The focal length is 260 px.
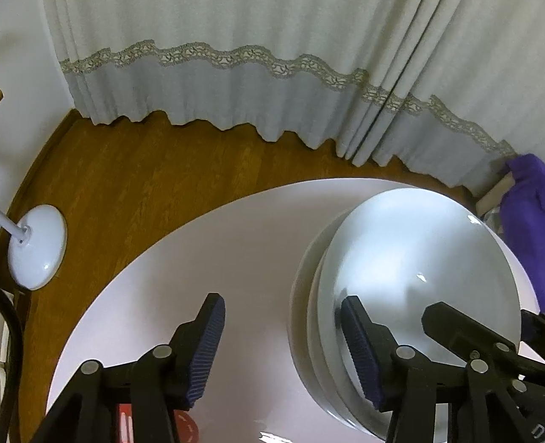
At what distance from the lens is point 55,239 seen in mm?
796

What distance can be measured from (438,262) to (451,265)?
11 millimetres

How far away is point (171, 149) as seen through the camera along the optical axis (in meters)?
1.06

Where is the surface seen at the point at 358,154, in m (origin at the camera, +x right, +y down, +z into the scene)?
(0.330, -0.261, 0.954)

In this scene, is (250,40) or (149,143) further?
(149,143)

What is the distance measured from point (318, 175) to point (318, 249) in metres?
0.97

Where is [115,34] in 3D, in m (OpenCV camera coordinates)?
(-0.543, -0.655, 0.610)

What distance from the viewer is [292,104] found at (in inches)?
33.68

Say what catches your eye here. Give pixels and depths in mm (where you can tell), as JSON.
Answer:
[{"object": "white stand", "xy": [37, 254]}, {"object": "pale curtain", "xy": [238, 23], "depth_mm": 605}]

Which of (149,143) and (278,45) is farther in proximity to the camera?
(149,143)

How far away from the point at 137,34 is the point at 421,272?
0.99 m

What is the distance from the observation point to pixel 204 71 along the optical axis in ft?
2.53

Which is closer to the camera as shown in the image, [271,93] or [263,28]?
[263,28]

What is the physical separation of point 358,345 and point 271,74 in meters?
0.85

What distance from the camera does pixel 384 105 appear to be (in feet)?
2.38

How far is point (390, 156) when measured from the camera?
2.872ft

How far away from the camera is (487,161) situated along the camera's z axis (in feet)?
2.70

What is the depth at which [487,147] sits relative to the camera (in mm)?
765
